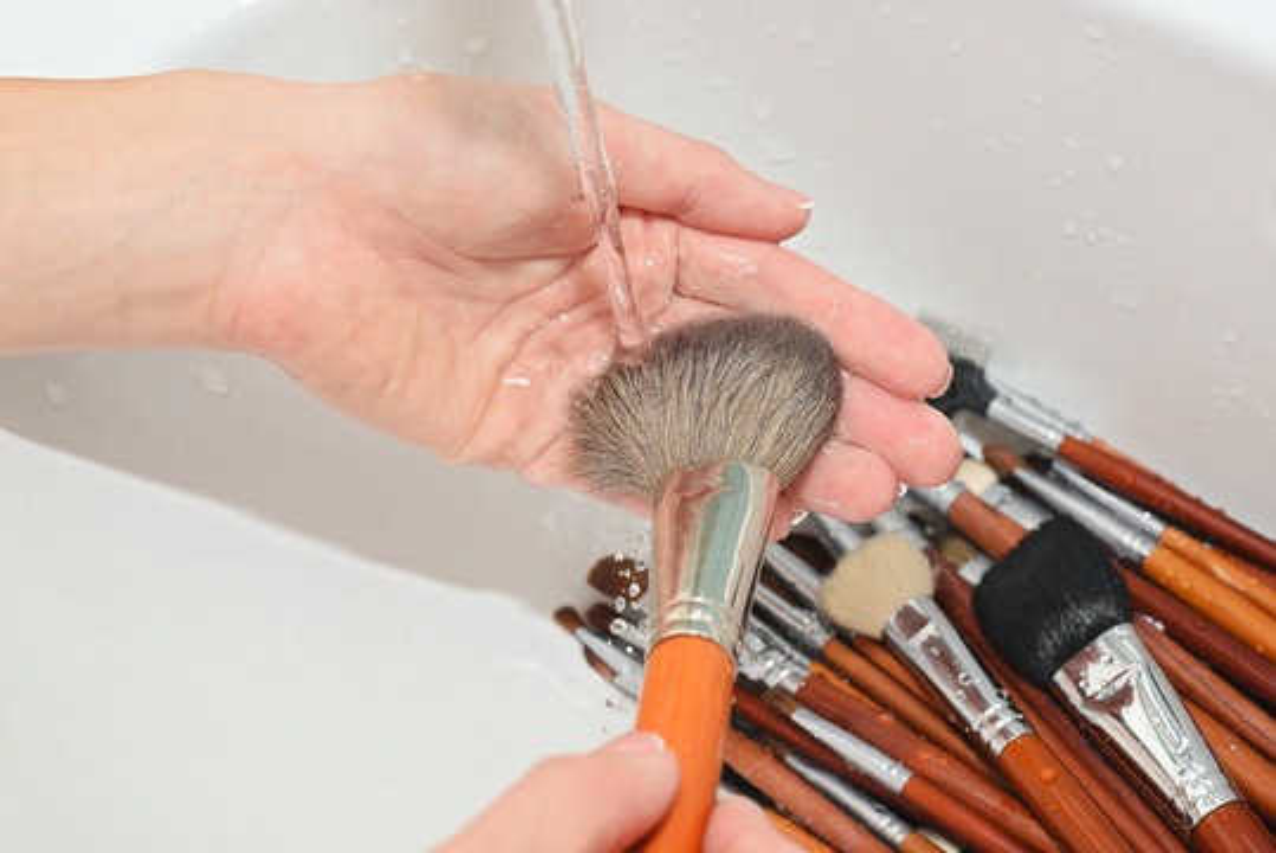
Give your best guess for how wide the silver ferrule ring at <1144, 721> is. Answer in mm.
Just about 21 millimeters.
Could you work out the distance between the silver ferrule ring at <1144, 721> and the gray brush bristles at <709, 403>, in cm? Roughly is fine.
About 14 centimeters, straight-line.
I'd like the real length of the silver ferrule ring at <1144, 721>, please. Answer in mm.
Estimated 52 millimeters.
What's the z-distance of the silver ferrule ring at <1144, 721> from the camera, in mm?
About 517 millimeters from the camera.
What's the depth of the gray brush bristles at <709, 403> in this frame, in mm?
Approximately 476 millimeters.
